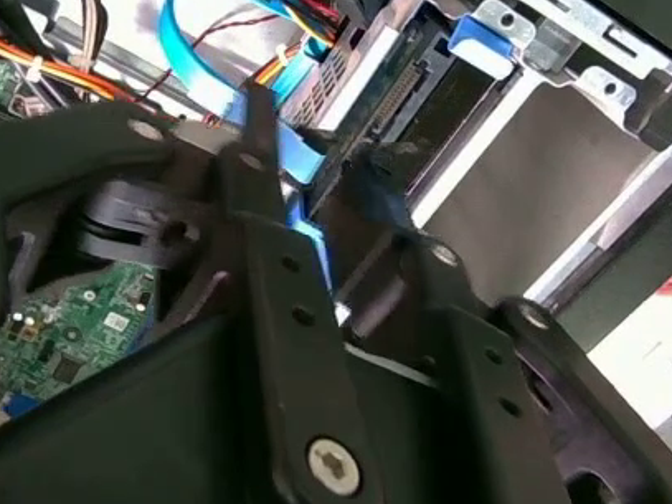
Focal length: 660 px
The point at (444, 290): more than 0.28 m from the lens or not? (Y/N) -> N.
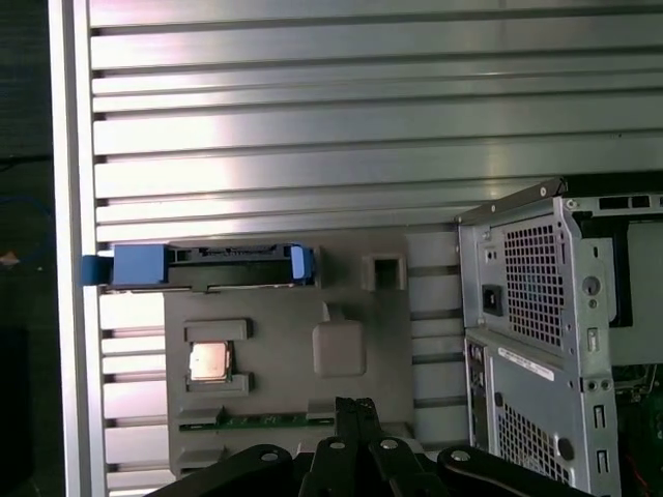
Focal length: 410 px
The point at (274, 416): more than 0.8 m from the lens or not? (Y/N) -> N.
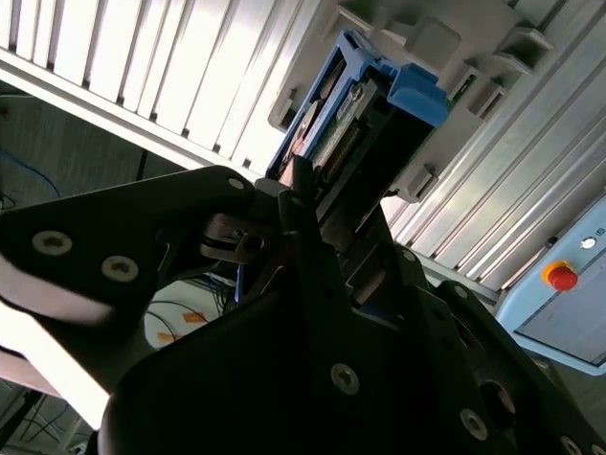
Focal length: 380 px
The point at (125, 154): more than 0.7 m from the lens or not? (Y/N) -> Y.
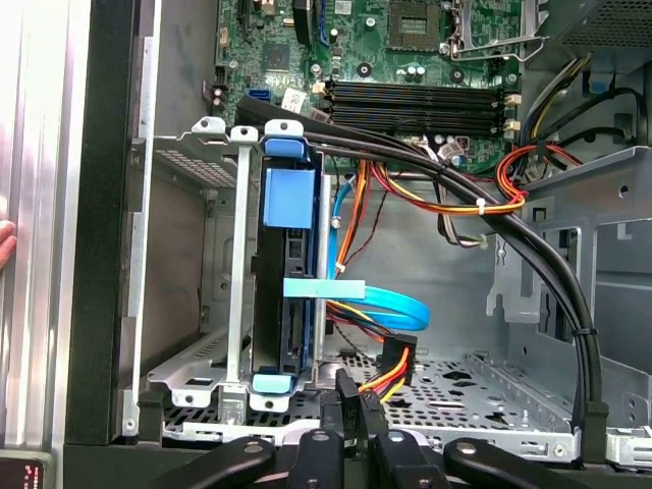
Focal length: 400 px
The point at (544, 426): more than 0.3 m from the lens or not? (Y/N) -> N.
